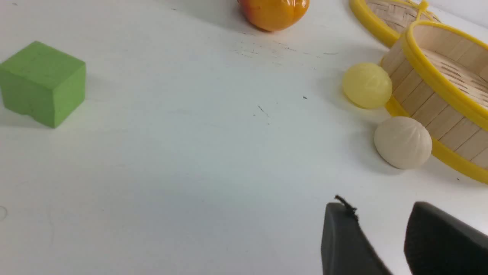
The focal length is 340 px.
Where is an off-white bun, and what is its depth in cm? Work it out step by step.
Position in the image: (402, 136)
Edges: (383, 122), (423, 163)
Apparent span = √((423 − 383)² + (163 − 122)²) = 57 px
Actual span ≈ 5.1 cm
Depth = focal length × actual span / apparent span = 340 × 5.1 / 57 = 30.4 cm
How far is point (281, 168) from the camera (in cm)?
27.2
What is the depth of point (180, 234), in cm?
20.5
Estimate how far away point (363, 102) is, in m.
0.37
